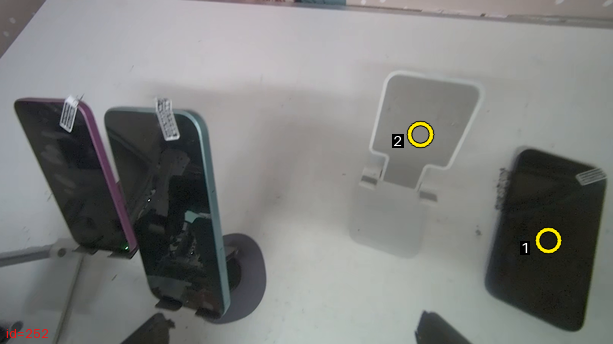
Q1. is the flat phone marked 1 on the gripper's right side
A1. Yes

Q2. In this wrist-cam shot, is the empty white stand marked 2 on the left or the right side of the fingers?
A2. Relative to my fingers, the empty white stand marked 2 is on my right.

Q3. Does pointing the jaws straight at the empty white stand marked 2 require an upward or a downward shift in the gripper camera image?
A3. To be aimed dead at the empty white stand marked 2, I should move in my camera view up.

